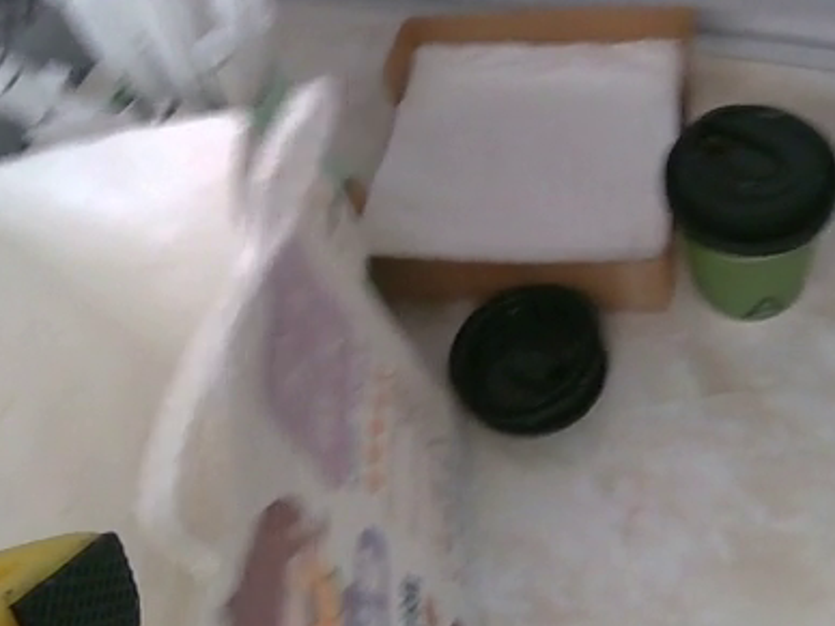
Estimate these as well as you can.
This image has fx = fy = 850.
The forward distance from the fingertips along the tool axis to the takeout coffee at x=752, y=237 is 295 millimetres.
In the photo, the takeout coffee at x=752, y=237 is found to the right of the gripper.
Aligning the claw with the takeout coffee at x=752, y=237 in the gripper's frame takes 102 millimetres right and 94 millimetres down.
